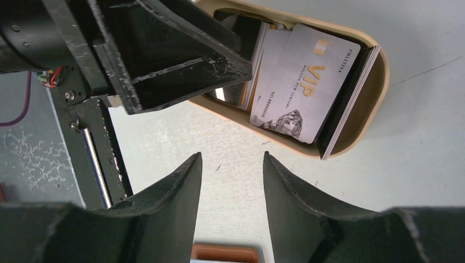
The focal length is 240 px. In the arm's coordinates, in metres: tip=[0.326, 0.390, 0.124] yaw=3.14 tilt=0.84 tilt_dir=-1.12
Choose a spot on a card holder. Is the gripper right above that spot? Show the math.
Card holder: pixel (373, 90)
Where the gripper would land: (265, 140)
Error right in the picture ≈ 0.080 m
Error up in the picture ≈ 0.043 m
Picture right, in the arm's axes = (cos(yaw), sin(yaw)) = (cos(3.14), sin(3.14)) = (-1.000, 0.002)
Picture up, in the arm's axes = (-sin(yaw), cos(yaw)) = (-0.002, -1.000)
Move = error right × picture right + error up × picture up = 0.080 × (-1.000, 0.002) + 0.043 × (-0.002, -1.000) = (-0.080, -0.043) m
New position = tip + move = (0.326, 0.390) + (-0.080, -0.043) = (0.246, 0.347) m
Distance to move = √((-0.080)² + (-0.043)²) = 0.091 m
Lined up (within 0.02 m)? 0.091 ≥ 0.02, so no
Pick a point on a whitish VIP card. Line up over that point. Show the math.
Whitish VIP card: pixel (296, 96)
Where the gripper would land: (265, 140)
Error right in the picture ≈ 0.024 m
Error up in the picture ≈ 0.038 m
Picture right, in the arm's axes = (cos(yaw), sin(yaw)) = (cos(3.14), sin(3.14)) = (-1.000, 0.002)
Picture up, in the arm's axes = (-sin(yaw), cos(yaw)) = (-0.002, -1.000)
Move = error right × picture right + error up × picture up = 0.024 × (-1.000, 0.002) + 0.038 × (-0.002, -1.000) = (-0.024, -0.038) m
New position = tip + move = (0.326, 0.390) + (-0.024, -0.038) = (0.302, 0.352) m
Distance to move = √((-0.024)² + (-0.038)²) = 0.045 m
Lined up before the move (within 0.02 m)? 0.045 ≥ 0.02, so no
